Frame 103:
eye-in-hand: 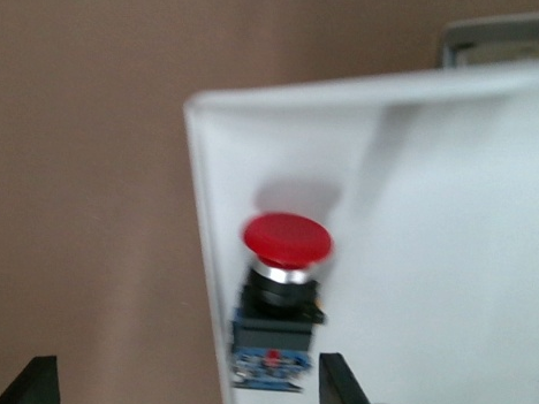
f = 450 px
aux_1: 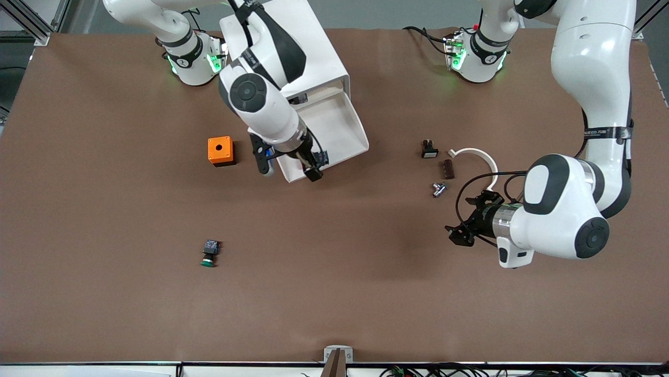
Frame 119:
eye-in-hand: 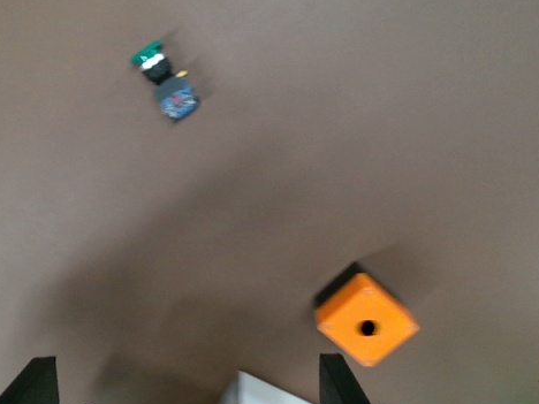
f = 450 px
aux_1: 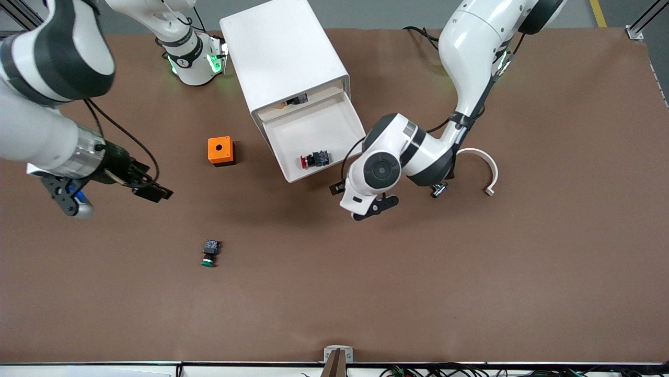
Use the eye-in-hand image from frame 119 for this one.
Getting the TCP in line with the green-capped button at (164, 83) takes 4.1 centimetres left and 14.3 centimetres up.
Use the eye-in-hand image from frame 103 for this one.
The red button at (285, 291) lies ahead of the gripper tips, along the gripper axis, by 11.8 centimetres.
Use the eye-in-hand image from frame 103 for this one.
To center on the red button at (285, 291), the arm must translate right.
